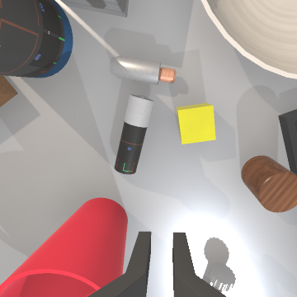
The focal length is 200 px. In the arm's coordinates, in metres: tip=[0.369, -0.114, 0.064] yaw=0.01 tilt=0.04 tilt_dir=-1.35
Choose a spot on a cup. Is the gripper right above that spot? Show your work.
Cup: at (74, 255)
Going straight down, the gripper lands at: (164, 172)
Gap right in the picture ≈ -0.056 m
Gap up in the picture ≈ -0.022 m
Picture right, in the arm's axes = (cos(yaw), sin(yaw)) = (cos(0.01), sin(0.01)) = (1.000, 0.010)
Picture up, in the arm's axes = (-sin(yaw), cos(yaw)) = (-0.010, 1.000)
Move = gap right × picture right + gap up × picture up = -0.056 × (1.000, 0.010) + (-0.022) × (-0.010, 1.000) = (-0.056, -0.023) m
New position = tip + move = (0.369, -0.114) + (-0.056, -0.023) = (0.313, -0.137) m
Distance to move = √((-0.056)² + (-0.023)²) = 0.061 m
Lined up (within 0.02 m)? 0.061 ≥ 0.02, so no
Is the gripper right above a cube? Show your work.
Cube: at (196, 123)
Going straight down, the gripper lands at: (164, 172)
Gap right in the picture ≈ 0.026 m
Gap up in the picture ≈ 0.057 m
Picture right, in the arm's axes = (cos(yaw), sin(yaw)) = (cos(0.01), sin(0.01)) = (1.000, 0.010)
Picture up, in the arm's axes = (-sin(yaw), cos(yaw)) = (-0.010, 1.000)
Move = gap right × picture right + gap up × picture up = 0.026 × (1.000, 0.010) + 0.057 × (-0.010, 1.000) = (0.025, 0.057) m
New position = tip + move = (0.369, -0.114) + (0.025, 0.057) = (0.394, -0.057) m
Distance to move = √(0.025² + 0.057²) = 0.062 m
Lined up (within 0.02 m)? 0.062 ≥ 0.02, so no
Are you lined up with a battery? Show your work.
Battery: at (133, 134)
Going straight down, the gripper lands at: (164, 172)
Gap right in the picture ≈ -0.028 m
Gap up in the picture ≈ 0.044 m
Picture right, in the arm's axes = (cos(yaw), sin(yaw)) = (cos(0.01), sin(0.01)) = (1.000, 0.010)
Picture up, in the arm's axes = (-sin(yaw), cos(yaw)) = (-0.010, 1.000)
Move = gap right × picture right + gap up × picture up = -0.028 × (1.000, 0.010) + 0.044 × (-0.010, 1.000) = (-0.028, 0.044) m
New position = tip + move = (0.369, -0.114) + (-0.028, 0.044) = (0.341, -0.070) m
Distance to move = √((-0.028)² + 0.044²) = 0.052 m
Lined up (within 0.02 m)? 0.052 ≥ 0.02, so no
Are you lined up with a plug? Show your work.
Plug: at (140, 70)
Going straight down, the gripper lands at: (164, 172)
Gap right in the picture ≈ -0.022 m
Gap up in the picture ≈ 0.095 m
Picture right, in the arm's axes = (cos(yaw), sin(yaw)) = (cos(0.01), sin(0.01)) = (1.000, 0.010)
Picture up, in the arm's axes = (-sin(yaw), cos(yaw)) = (-0.010, 1.000)
Move = gap right × picture right + gap up × picture up = -0.022 × (1.000, 0.010) + 0.095 × (-0.010, 1.000) = (-0.023, 0.095) m
New position = tip + move = (0.369, -0.114) + (-0.023, 0.095) = (0.346, -0.019) m
Distance to move = √((-0.023)² + 0.095²) = 0.098 m
Lined up (within 0.02 m)? 0.098 ≥ 0.02, so no
